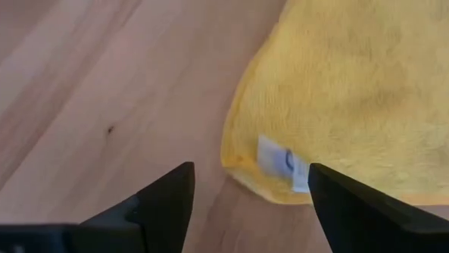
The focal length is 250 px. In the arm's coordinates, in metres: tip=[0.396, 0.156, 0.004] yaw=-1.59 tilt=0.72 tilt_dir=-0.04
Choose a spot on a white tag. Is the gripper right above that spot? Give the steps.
White tag: pixel (280, 163)
Going straight down, the gripper lands at: (252, 183)
Offset right in the image: about 0.014 m
Offset up in the image: about 0.009 m
Image right, in the arm's axes = (cos(yaw), sin(yaw)) = (cos(-1.59), sin(-1.59)) = (-0.019, -1.000)
Image up, in the arm's axes = (-sin(yaw), cos(yaw)) = (1.000, -0.019)
Move = offset right * image right + offset up * image up = 0.014 * (-0.019, -1.000) + 0.009 * (1.000, -0.019) = (0.009, -0.014) m
Goal = tip + move = (0.396, 0.156) + (0.009, -0.014) = (0.405, 0.142) m
Distance to move = sqrt(0.009^2 + (-0.014)^2) = 0.017 m
Lined up (within 0.02 m)? 0.017 < 0.02, so yes
